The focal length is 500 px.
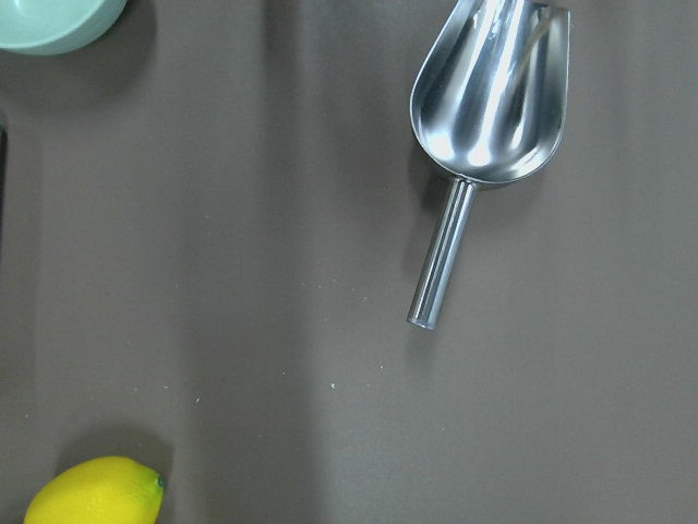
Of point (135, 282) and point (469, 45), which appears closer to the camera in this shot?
point (469, 45)

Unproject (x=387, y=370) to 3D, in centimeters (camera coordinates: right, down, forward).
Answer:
(2.7, 7.9, 35.9)

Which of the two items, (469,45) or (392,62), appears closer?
(469,45)

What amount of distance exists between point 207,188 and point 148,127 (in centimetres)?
6.1

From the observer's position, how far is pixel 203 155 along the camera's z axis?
14.26 inches

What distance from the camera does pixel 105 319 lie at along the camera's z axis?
1.196ft

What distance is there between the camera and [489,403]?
358mm

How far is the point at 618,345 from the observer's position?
35.5cm

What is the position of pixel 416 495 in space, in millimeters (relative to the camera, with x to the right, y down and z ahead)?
(47, 167, 359)

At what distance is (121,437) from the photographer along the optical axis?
36.4 centimetres

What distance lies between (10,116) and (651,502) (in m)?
0.537

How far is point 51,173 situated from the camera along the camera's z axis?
14.38 inches

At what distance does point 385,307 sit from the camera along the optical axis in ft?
1.178

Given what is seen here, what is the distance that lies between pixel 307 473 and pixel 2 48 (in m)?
0.341

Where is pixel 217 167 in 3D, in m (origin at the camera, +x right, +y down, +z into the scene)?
(-0.095, -0.067, 0.362)

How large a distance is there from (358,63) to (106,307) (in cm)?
25.2

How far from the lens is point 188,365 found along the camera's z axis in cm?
36.3

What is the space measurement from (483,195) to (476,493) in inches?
8.33

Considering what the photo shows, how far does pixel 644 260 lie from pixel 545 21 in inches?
6.97

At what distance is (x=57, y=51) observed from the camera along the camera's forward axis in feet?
1.079

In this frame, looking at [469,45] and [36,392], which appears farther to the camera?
[36,392]
